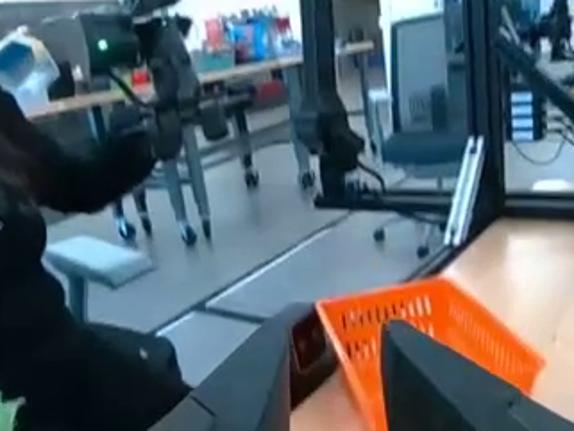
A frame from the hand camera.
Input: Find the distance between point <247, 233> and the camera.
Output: around 3.56 m
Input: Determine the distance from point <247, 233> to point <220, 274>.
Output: around 0.66 m
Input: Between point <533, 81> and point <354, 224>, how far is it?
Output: around 2.77 m
